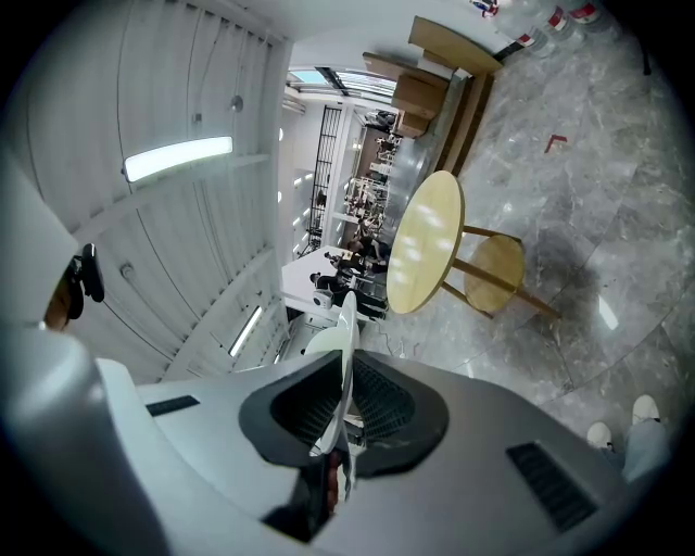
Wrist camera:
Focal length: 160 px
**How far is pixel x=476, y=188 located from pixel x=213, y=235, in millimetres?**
3062 millimetres

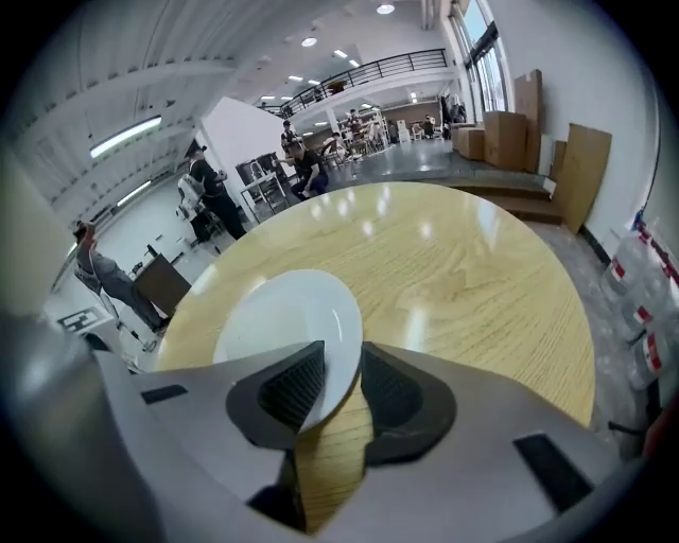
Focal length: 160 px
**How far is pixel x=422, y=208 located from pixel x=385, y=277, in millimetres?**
141 millimetres

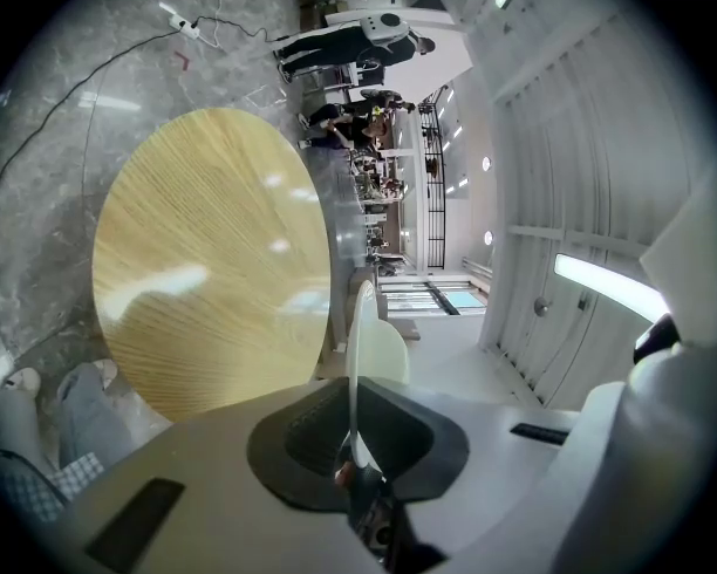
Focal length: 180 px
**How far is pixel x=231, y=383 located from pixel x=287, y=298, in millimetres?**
191 millimetres

